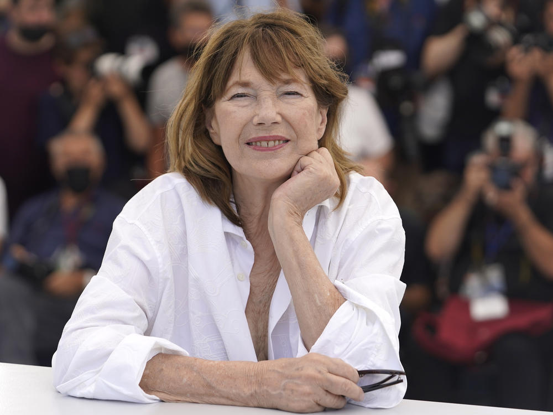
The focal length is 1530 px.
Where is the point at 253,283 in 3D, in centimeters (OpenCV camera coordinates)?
(-6, 20, 407)

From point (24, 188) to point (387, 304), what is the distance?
602 cm

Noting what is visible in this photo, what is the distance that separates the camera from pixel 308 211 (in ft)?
13.1

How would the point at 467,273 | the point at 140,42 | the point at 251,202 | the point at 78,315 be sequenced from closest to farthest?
the point at 78,315
the point at 251,202
the point at 467,273
the point at 140,42

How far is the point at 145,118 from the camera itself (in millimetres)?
9047

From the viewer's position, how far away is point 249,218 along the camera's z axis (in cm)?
423

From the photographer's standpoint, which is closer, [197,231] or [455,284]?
[197,231]

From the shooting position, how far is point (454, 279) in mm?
7625

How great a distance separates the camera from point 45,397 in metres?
3.31

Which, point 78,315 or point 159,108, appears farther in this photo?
point 159,108

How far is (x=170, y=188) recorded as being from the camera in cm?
409

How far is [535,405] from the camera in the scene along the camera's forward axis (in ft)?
22.3

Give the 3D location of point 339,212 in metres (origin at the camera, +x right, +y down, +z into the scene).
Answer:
(0.17, 0.01, 4.03)

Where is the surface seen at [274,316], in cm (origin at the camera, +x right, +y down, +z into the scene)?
(-1, 27, 386)

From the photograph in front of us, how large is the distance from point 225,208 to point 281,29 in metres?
0.50

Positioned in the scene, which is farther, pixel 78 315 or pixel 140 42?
pixel 140 42

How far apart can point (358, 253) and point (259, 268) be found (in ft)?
1.20

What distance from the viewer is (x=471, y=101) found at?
26.5ft

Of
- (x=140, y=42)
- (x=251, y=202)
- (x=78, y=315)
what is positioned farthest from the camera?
(x=140, y=42)

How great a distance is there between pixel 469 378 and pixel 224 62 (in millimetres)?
3586

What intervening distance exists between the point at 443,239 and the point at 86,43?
2712 mm

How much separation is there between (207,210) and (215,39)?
0.46 metres

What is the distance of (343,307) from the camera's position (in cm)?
346
